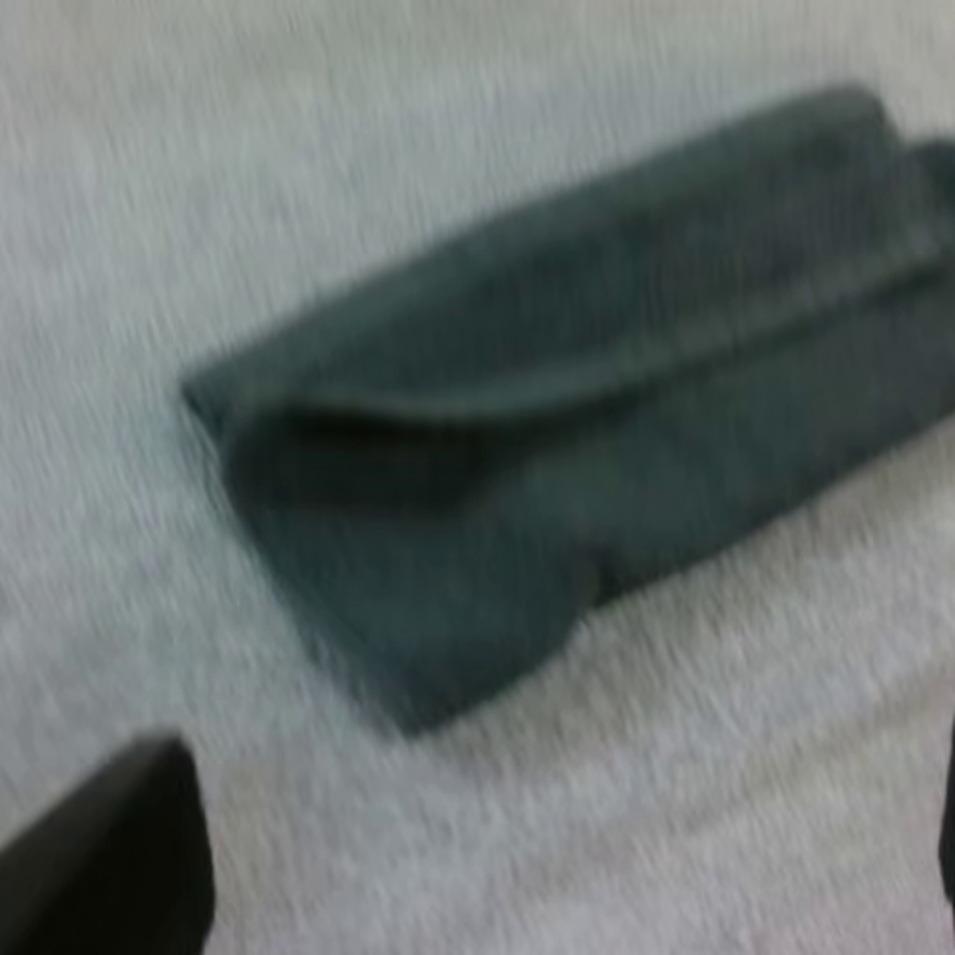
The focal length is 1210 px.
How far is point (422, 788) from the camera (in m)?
0.325
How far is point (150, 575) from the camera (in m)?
0.324
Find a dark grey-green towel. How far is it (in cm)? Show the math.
Location: (542, 416)
Opposite edges: (544, 201), (730, 541)
Apparent span = sqrt((730 - 544)**2 + (541 - 201)**2) = 388 px
Real span ~ 12.8 cm
Depth = focal length * real span / apparent span = 1210 * 12.8 / 388 = 39.9 cm
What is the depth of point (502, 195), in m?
0.408
